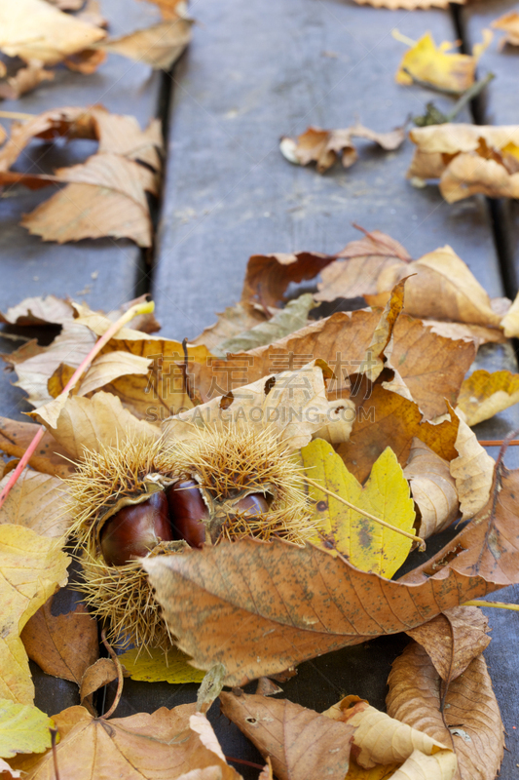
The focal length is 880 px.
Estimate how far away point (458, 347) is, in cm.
35.1
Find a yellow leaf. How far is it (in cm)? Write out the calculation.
Location: (368, 498)
Opposite edges: (315, 439), (398, 566)
Size in the image = √((398 − 315)² + (566 − 439)²) = 152 px
True size ≈ 5.1 cm
Depth = focal length × true size / size in the image = 880 × 5.1 / 152 = 29.5 cm
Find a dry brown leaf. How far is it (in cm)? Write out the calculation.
Location: (268, 407)
Opposite edges: (163, 426), (346, 403)
Size in the image = √((346 − 163)² + (426 − 403)²) = 184 px
True size ≈ 6.5 cm
Depth = focal length × true size / size in the image = 880 × 6.5 / 184 = 31.1 cm
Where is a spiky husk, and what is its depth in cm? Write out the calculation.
Location: (218, 487)
Opposite edges: (84, 568), (284, 448)
Size in the image = √((284 − 84)² + (568 − 448)²) = 233 px
True size ≈ 7.7 cm
Depth = focal length × true size / size in the image = 880 × 7.7 / 233 = 29.1 cm
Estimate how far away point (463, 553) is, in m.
0.288
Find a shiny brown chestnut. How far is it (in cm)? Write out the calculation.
Location: (135, 530)
Opposite edges: (103, 556), (166, 505)
Size in the image = √((166 − 103)² + (556 − 505)²) = 81 px
True size ≈ 2.6 cm
Depth = focal length × true size / size in the image = 880 × 2.6 / 81 = 28.2 cm
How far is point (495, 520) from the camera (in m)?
0.295
